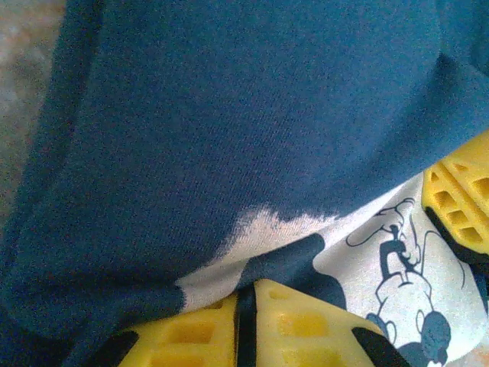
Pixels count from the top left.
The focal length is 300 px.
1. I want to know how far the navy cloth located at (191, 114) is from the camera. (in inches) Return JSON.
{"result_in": 2.8}
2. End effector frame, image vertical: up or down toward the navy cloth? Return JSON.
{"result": "up"}
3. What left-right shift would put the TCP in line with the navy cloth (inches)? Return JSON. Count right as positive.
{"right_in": -0.5}
